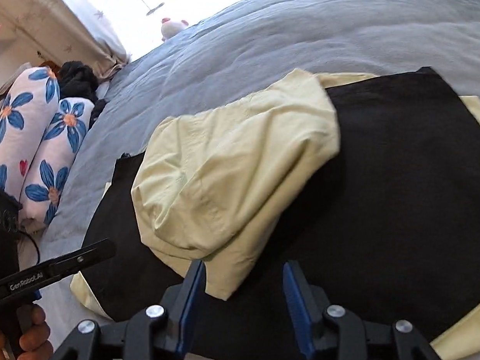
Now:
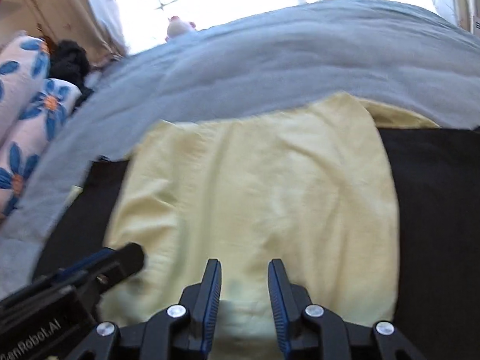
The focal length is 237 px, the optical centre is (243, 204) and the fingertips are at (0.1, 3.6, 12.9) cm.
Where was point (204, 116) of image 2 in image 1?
[198, 108]
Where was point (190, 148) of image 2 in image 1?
[185, 135]
